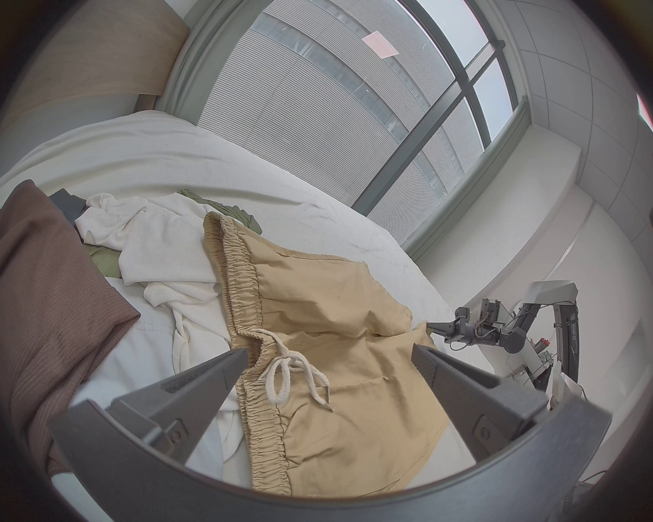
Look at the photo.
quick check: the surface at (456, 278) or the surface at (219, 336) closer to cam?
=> The surface at (219, 336)
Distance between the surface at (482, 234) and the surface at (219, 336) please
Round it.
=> 227 cm
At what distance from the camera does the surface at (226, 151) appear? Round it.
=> 58 cm
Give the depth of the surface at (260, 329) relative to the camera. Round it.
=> 15 cm
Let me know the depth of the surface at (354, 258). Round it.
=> 56 cm
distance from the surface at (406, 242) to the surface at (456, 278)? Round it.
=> 69 cm
